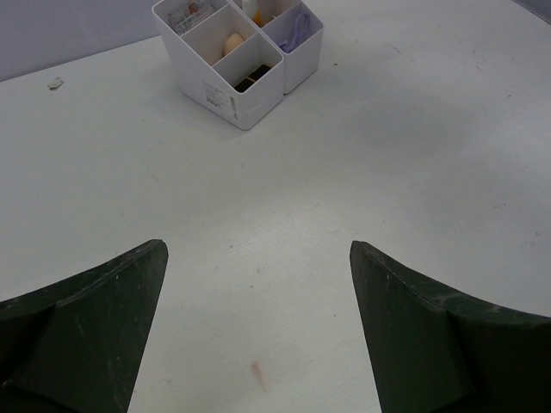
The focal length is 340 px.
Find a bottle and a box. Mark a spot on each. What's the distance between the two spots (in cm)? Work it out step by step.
Bottle: pixel (253, 13), depth ≈ 48.0 cm
Box: pixel (209, 75), depth ≈ 43.6 cm
Difference in the image plane ≈ 12.0 cm
Depth difference = 48.0 - 43.6 = 4.4 cm
Distance = sqrt(difference in the image plane^2 + depth difference^2) = sqrt(12.0^2 + 4.4^2) = 12.8 cm
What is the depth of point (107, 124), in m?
0.51
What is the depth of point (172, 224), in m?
0.42
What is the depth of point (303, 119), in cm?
50.0
